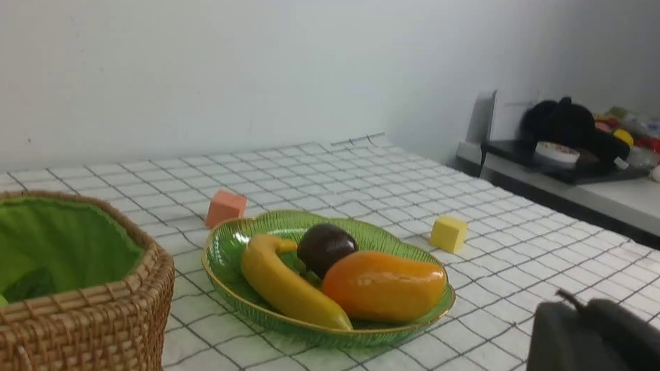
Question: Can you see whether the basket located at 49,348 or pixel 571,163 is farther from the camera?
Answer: pixel 571,163

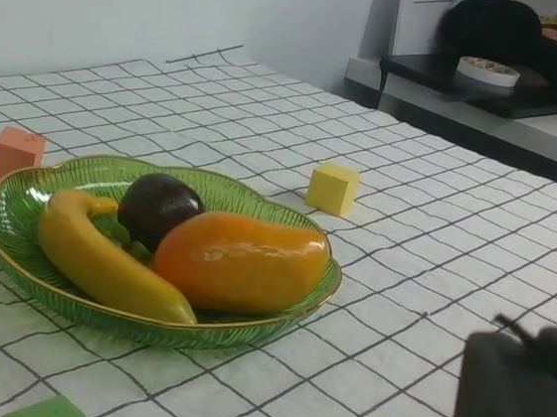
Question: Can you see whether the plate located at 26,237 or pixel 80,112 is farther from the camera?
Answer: pixel 80,112

